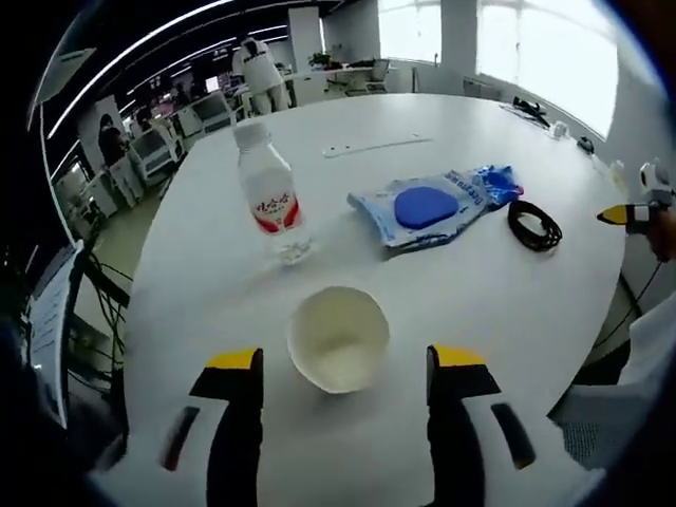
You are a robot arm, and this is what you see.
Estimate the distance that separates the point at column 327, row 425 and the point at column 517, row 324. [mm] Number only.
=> 231
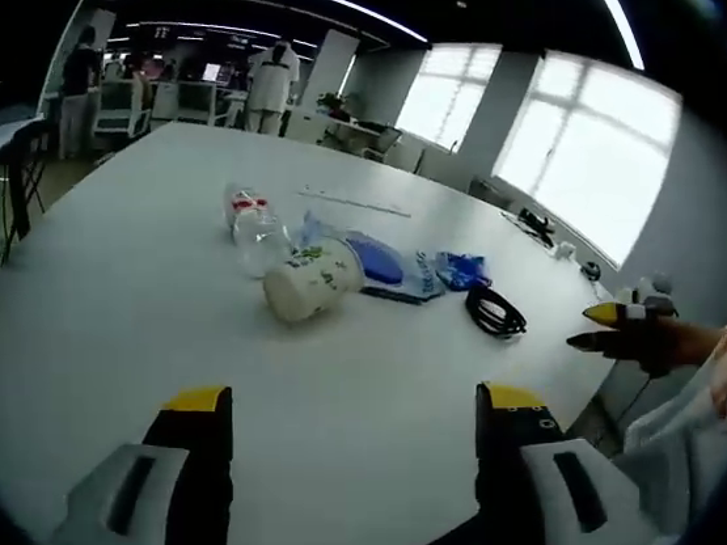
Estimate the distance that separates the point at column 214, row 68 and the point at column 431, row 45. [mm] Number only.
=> 3659
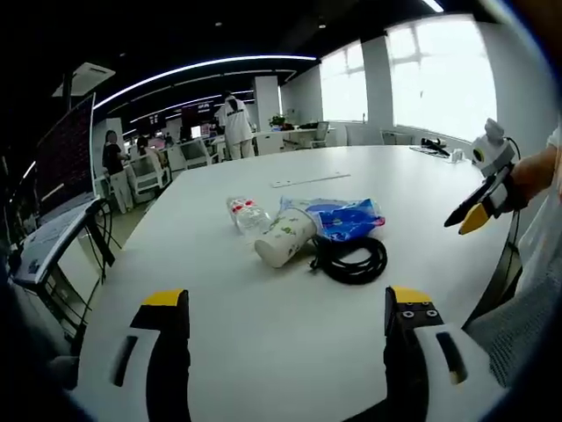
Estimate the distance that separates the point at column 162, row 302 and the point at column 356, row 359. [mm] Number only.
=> 186
